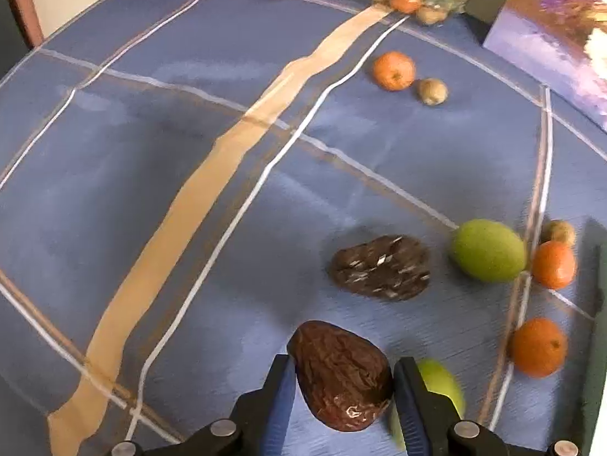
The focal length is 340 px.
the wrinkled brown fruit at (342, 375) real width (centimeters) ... 3.2
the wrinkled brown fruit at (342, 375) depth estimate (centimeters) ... 10.6
